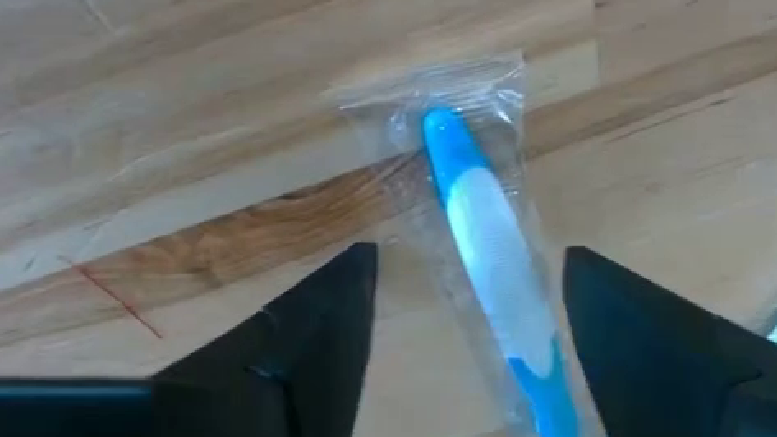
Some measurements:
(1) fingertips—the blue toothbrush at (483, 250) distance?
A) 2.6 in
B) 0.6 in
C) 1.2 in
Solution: B)
